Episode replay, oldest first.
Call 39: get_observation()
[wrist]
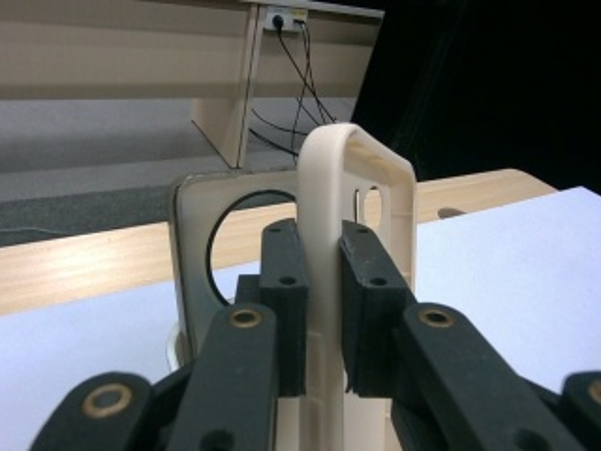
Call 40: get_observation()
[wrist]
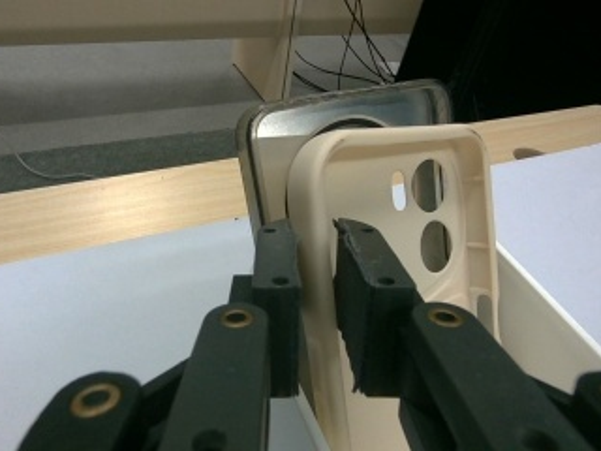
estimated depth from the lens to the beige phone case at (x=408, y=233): 14cm
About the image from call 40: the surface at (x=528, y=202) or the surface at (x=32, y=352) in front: The surface at (x=32, y=352)
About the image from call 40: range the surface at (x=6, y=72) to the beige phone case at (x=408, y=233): 218cm
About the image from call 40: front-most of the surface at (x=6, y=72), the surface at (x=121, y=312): The surface at (x=121, y=312)
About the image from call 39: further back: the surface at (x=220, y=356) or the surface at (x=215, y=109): The surface at (x=215, y=109)
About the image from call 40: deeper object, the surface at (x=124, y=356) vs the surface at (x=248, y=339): The surface at (x=124, y=356)
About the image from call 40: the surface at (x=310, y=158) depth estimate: 10cm
